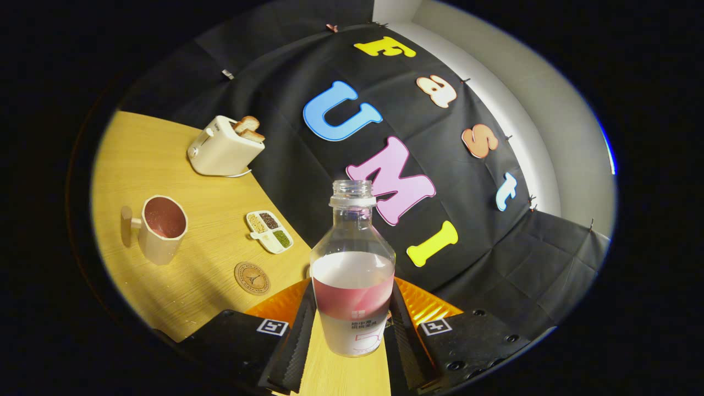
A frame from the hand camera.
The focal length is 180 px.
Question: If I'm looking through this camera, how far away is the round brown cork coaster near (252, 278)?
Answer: Its depth is about 29.7cm.

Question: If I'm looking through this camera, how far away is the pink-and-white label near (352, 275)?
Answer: Its depth is about 10.0cm.

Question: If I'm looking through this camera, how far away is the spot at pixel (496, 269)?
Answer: Its depth is about 73.4cm.

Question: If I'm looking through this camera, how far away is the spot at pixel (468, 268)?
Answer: Its depth is about 86.2cm.

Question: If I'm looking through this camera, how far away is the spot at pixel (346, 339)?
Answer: Its depth is about 10.6cm.

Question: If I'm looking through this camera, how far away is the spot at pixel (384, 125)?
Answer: Its depth is about 72.6cm.

